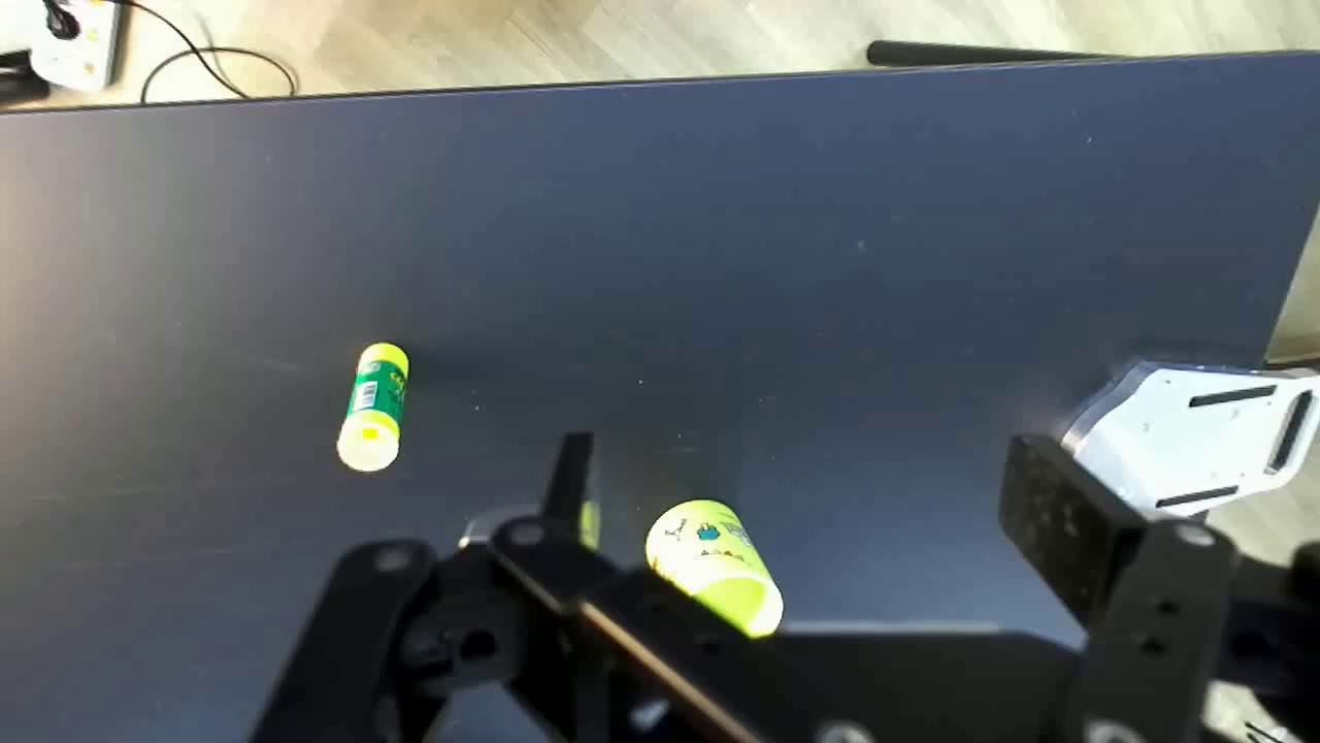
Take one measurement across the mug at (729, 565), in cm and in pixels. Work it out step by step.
Real span: about 11.8 cm
Edge pixels: (659, 517), (783, 602)
Apparent span = sqrt((783 - 659)^2 + (602 - 517)^2) = 150 px
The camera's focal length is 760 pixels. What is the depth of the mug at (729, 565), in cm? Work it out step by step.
Distance = focal length * real span / apparent span = 760 * 11.8 / 150 = 59.8 cm
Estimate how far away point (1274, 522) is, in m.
2.254
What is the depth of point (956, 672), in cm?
8.9
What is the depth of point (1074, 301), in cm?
63.7
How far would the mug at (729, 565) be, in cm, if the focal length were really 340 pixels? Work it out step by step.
Distance = focal length * real span / apparent span = 340 * 11.8 / 150 = 26.7 cm
